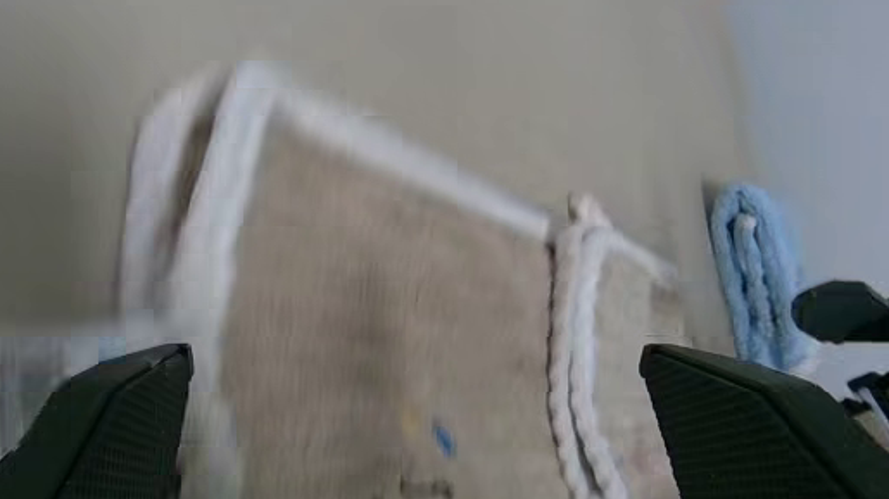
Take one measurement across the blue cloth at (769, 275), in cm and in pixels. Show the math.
True size ~ 5.4 cm
Edges: (723, 286), (797, 269)
Size in the image = sqrt((797 - 723)**2 + (286 - 269)**2) = 76 px
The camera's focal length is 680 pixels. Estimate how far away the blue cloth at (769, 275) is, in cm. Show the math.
Distance from the camera = focal length * true size / size in the image = 680 * 5.4 / 76 = 48.3 cm
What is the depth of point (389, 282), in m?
0.180
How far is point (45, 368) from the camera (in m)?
0.110
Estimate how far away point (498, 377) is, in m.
0.222
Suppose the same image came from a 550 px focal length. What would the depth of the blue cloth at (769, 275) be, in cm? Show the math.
Distance from the camera = focal length * true size / size in the image = 550 * 5.4 / 76 = 39.1 cm
